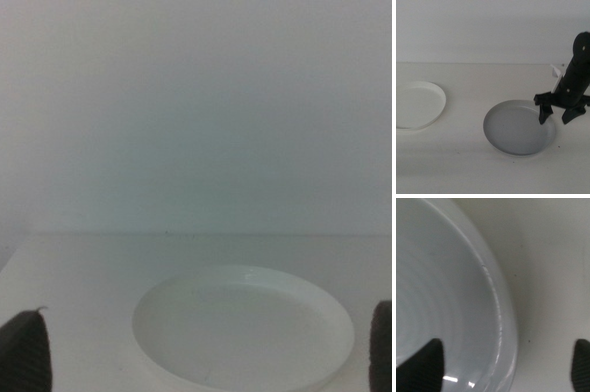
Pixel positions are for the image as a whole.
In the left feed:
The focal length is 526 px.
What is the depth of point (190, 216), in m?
0.65
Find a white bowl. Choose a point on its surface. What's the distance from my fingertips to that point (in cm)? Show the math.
Where the fingertips would meet: pixel (210, 346), depth ≈ 11.9 cm
White bowl: pixel (244, 333), depth ≈ 46.2 cm
Ahead = object depth − fingertip depth = 46.2 − 11.9 = 34.3 cm
Right of the fingertips ≈ 4.2 cm
Down from the fingertips ≈ 7.7 cm
Total distance = √(ahead² + right² + down²) = √(34.3² + 4.2² + 7.7²) = 35.4 cm
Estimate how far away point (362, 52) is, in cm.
57.6
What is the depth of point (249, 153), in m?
0.62
